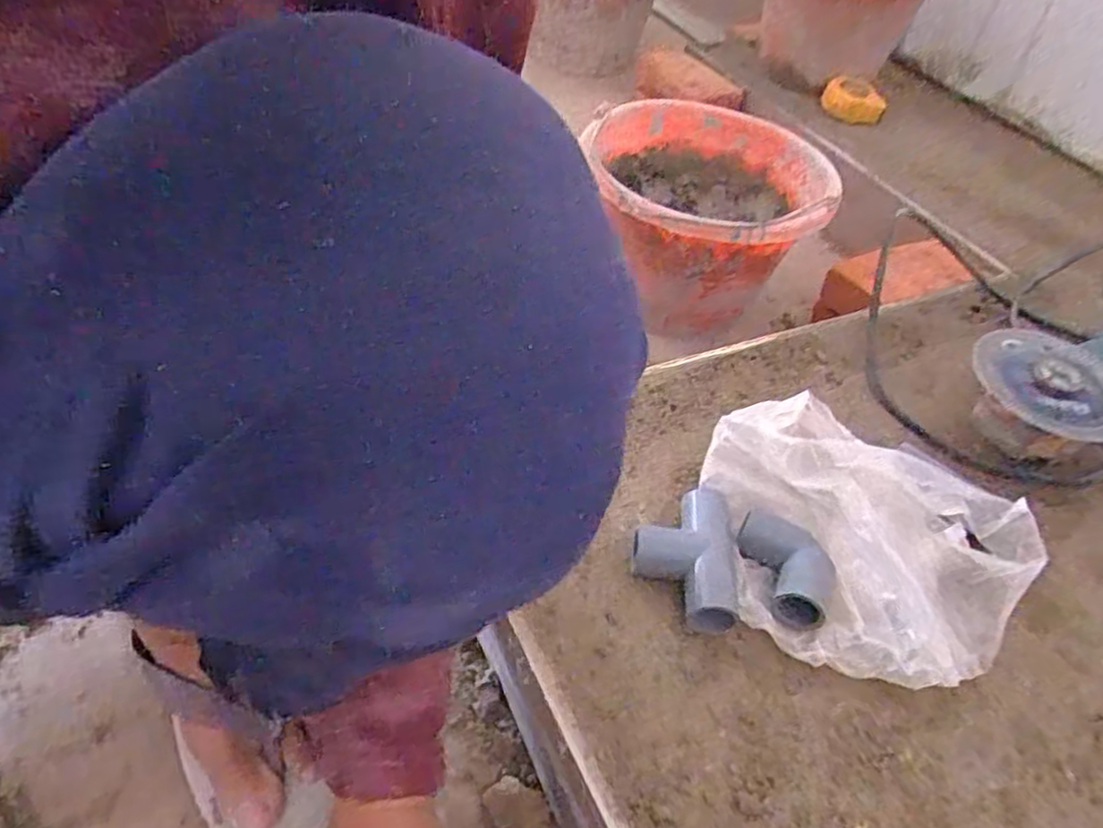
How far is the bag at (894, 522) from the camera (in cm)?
42.3
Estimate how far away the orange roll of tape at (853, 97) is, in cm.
88.7
